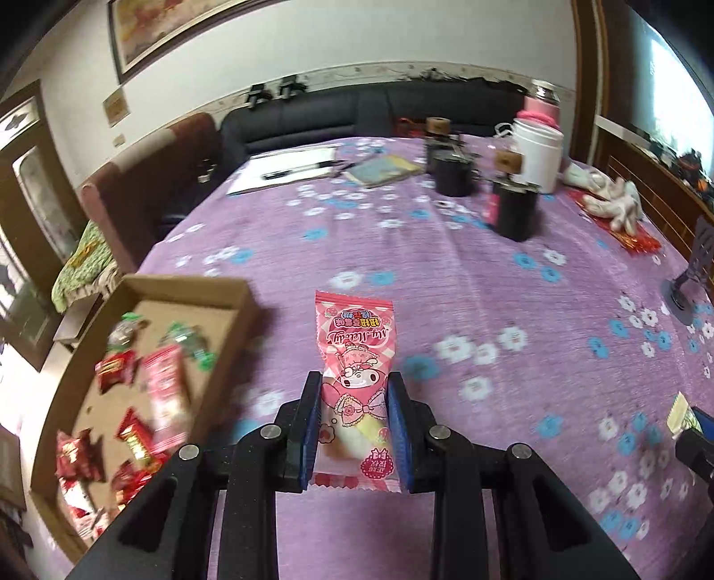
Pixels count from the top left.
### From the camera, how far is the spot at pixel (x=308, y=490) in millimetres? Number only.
135

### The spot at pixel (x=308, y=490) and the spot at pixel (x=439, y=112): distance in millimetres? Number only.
1477

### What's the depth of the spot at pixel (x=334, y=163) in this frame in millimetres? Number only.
447

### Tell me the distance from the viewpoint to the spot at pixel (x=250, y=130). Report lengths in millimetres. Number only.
1168

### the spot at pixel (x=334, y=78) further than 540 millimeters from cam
Yes

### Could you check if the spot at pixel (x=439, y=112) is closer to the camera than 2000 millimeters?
Yes

